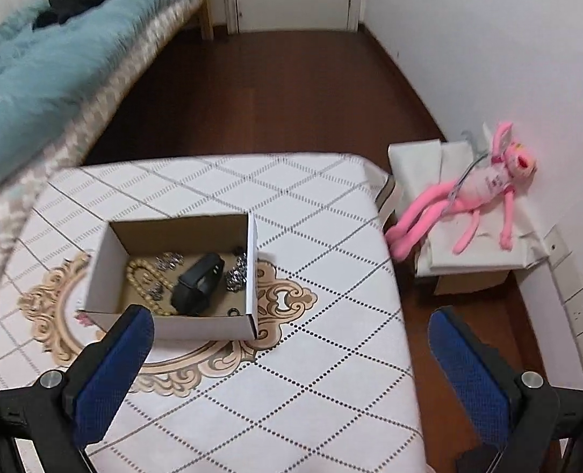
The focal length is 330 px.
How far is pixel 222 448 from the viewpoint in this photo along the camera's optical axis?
27.1 centimetres

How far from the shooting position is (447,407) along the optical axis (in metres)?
0.676

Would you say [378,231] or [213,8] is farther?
[213,8]

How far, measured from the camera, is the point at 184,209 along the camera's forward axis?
0.451 m

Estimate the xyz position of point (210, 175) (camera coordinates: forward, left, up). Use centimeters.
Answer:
(49.0, 12.3, 9.3)

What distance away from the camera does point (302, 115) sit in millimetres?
1351

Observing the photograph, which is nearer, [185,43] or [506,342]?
[506,342]

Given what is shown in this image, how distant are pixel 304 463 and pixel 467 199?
2.403ft

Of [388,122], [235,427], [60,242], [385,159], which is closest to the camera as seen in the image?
[235,427]

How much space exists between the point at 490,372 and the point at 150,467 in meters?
0.330

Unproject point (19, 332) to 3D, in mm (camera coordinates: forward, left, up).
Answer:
(321, 365, -138)

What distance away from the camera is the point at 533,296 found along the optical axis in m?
0.686

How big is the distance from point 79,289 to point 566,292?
0.933 meters

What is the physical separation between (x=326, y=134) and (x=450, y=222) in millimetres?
688

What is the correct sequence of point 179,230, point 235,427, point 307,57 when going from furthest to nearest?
point 307,57 → point 179,230 → point 235,427

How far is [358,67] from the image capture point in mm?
1653

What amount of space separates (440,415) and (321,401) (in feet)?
1.863

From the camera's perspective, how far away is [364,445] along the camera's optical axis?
27.4 cm

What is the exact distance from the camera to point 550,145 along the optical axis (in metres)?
0.581

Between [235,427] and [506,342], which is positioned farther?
[506,342]

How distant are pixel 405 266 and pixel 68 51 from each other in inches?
41.55

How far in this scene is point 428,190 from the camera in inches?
30.52

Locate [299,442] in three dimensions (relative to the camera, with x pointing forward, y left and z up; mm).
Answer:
(278, -8, -201)
